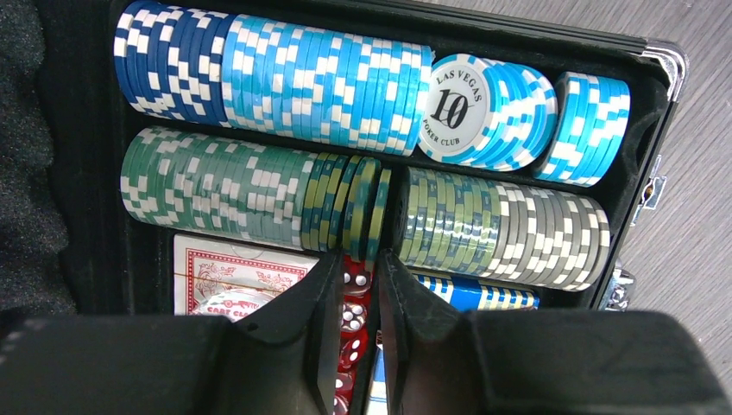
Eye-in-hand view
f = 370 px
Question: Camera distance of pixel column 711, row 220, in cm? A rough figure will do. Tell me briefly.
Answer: Pixel column 711, row 220 appears at a camera distance of 18 centimeters.

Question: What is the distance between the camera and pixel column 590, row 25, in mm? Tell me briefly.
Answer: In camera coordinates, pixel column 590, row 25 has a depth of 153 millimeters.

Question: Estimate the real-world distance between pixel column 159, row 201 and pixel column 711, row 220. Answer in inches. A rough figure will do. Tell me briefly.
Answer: Pixel column 711, row 220 lies at a distance from pixel column 159, row 201 of about 10 inches.

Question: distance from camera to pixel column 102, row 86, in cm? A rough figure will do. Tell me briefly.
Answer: Pixel column 102, row 86 sits 13 centimeters from the camera.

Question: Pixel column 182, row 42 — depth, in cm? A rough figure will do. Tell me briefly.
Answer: The distance between the lens and pixel column 182, row 42 is 12 centimeters.

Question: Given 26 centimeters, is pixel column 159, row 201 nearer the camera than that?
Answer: Yes.

